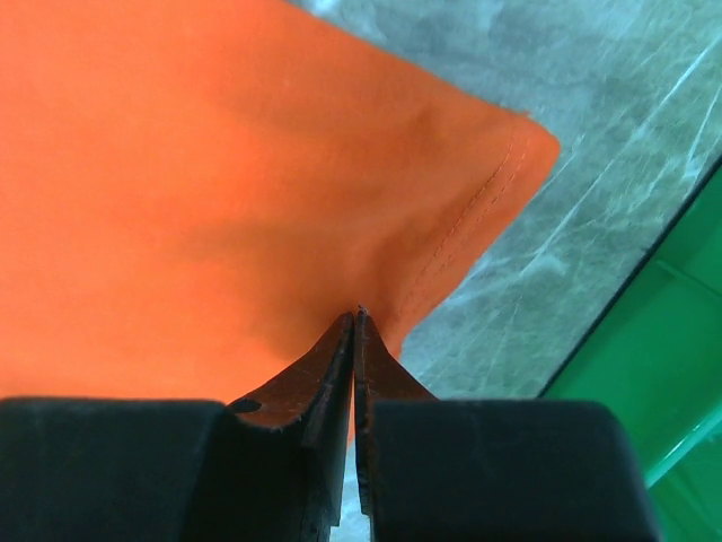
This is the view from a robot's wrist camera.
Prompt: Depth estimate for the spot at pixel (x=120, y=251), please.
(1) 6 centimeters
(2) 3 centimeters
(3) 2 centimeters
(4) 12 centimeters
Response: 4

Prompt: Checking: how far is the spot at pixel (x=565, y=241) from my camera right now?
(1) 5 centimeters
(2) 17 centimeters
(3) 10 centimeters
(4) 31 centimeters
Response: 2

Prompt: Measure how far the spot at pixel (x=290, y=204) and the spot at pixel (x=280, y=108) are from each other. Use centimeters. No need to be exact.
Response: 3 centimeters.

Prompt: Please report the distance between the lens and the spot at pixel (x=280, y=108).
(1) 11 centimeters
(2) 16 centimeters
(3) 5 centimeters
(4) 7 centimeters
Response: 1

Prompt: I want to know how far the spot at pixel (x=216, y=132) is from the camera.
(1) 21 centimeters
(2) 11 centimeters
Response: 2

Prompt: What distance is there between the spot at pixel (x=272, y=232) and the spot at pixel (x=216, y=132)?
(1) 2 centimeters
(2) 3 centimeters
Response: 2

